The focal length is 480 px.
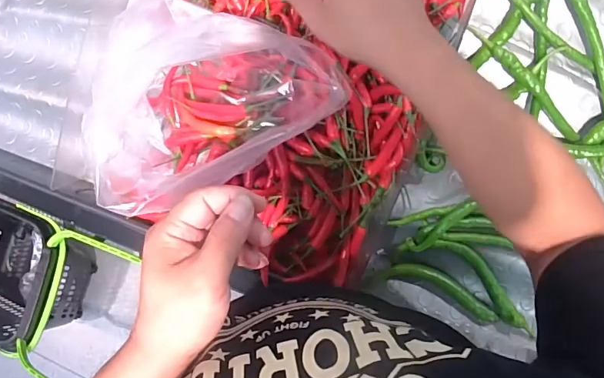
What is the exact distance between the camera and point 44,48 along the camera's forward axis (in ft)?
1.904

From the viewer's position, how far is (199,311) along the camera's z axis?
29.6cm

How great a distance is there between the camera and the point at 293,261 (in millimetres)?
539

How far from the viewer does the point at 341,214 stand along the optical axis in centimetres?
52.3

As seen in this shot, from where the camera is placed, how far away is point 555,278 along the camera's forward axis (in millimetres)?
320

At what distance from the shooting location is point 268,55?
458mm

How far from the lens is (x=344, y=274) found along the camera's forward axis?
54.2 cm

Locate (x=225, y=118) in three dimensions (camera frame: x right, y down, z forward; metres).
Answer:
(-0.077, -0.073, 0.476)

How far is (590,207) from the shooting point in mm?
326

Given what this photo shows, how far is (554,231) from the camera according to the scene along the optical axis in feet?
1.100
